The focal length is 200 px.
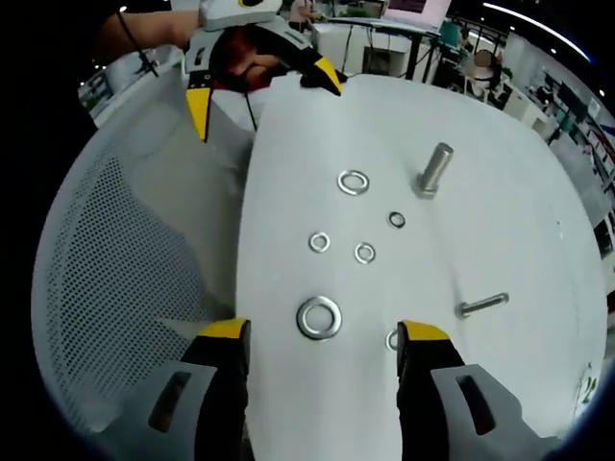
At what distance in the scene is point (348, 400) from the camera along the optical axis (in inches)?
4.71

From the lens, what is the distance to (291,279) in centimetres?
16.9

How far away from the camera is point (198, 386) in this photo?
1.83 inches

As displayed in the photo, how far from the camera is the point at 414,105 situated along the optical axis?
1.058 feet

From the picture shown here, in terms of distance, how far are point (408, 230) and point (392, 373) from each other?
0.13 meters

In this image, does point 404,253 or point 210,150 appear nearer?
point 404,253

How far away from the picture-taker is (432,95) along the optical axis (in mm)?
364

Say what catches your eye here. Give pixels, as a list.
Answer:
- grey mesh chair (126,288)
- small washer (393,341)

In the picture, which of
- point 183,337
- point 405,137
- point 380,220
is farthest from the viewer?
point 405,137

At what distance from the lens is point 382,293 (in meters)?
0.16

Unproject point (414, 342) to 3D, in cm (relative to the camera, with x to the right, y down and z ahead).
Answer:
(4.7, 5.1, 7.8)

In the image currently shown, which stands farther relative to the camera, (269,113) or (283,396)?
(269,113)

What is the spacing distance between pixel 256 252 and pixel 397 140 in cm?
24.2

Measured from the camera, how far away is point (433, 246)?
7.04 inches

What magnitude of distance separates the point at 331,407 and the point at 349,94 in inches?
18.41

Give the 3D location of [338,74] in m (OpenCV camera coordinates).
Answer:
(0.052, -0.351, 0.342)

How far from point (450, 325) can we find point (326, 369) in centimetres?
11.6

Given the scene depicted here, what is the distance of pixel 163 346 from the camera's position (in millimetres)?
102
